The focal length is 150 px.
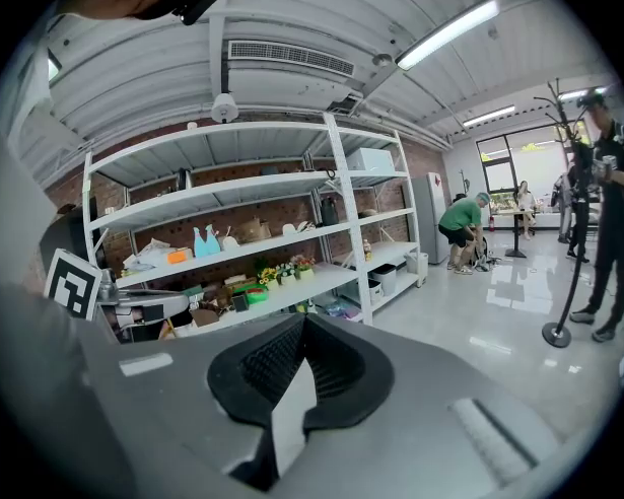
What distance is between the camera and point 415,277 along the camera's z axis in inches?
66.17

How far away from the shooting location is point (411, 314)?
51.75 inches

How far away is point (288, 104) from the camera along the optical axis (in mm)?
1366

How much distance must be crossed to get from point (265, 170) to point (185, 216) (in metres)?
0.916

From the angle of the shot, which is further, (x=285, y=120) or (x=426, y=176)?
(x=426, y=176)

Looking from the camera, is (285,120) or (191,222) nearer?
(191,222)

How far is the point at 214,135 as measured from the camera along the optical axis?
30.73 inches

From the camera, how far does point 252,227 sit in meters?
1.186

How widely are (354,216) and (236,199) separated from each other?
3.208ft

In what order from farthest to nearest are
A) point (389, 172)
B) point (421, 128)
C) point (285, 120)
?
point (421, 128) → point (285, 120) → point (389, 172)

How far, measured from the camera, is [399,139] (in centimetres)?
142.0

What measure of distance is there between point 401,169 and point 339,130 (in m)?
1.980

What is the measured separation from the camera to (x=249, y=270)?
58.03 inches

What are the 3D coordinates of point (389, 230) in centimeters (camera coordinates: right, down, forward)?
(125.4, -30.0, 234.1)

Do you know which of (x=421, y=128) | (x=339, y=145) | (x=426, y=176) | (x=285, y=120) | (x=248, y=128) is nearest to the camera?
(x=248, y=128)

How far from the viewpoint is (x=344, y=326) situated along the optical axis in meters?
0.092

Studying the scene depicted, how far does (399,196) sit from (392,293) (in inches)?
71.77

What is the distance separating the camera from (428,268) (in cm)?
214.8

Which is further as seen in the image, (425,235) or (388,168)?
(425,235)

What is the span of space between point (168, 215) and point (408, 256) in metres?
2.599

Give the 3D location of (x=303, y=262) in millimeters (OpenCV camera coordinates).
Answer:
(-67, 105, 1261)

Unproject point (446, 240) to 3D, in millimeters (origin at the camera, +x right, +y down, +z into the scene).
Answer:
(2372, -136, 2203)

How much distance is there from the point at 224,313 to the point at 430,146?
5336 millimetres
